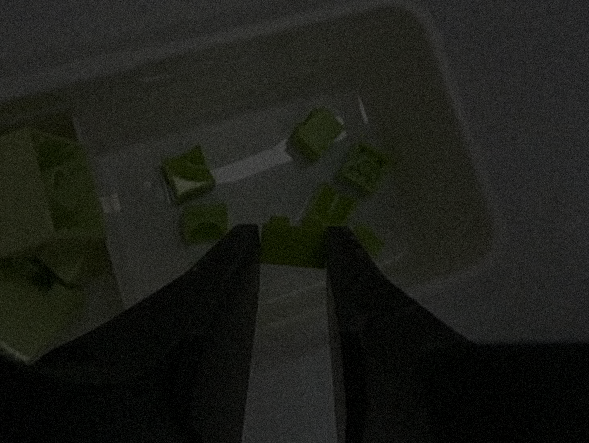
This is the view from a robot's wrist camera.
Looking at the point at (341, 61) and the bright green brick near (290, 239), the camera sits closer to the bright green brick near (290, 239).
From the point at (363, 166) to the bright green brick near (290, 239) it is 10.9 centimeters.
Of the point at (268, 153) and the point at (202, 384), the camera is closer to the point at (202, 384).
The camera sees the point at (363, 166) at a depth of 24.6 centimeters.
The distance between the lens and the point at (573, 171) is 27.0 centimeters.
